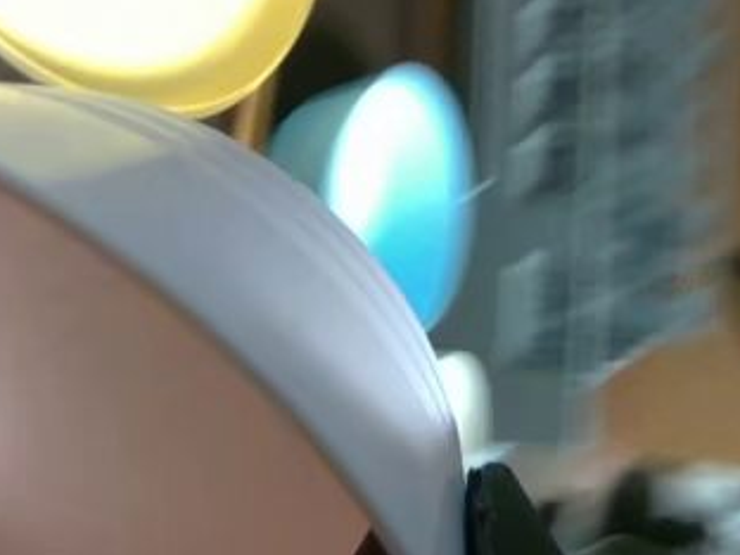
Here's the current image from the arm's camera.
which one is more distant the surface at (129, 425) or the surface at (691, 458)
The surface at (691, 458).
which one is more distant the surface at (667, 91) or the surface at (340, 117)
The surface at (667, 91).
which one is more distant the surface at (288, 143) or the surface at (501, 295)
The surface at (501, 295).
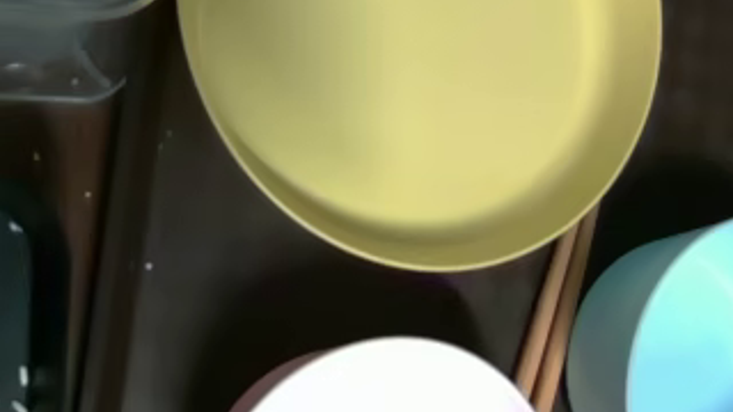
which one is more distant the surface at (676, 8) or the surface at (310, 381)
The surface at (676, 8).
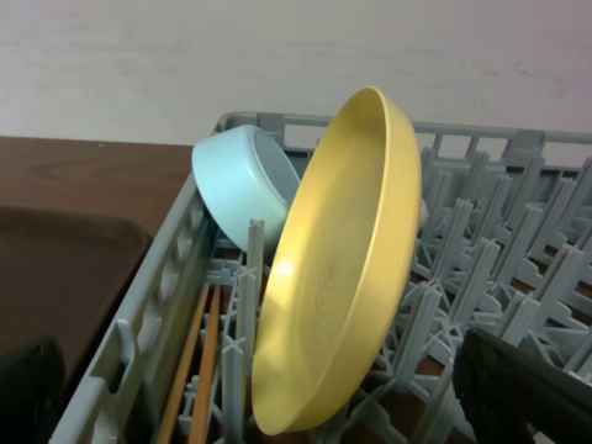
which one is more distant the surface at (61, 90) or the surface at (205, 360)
The surface at (61, 90).
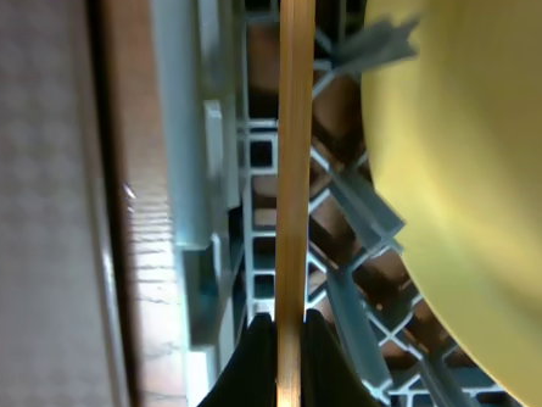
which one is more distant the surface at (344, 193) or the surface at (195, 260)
The surface at (344, 193).
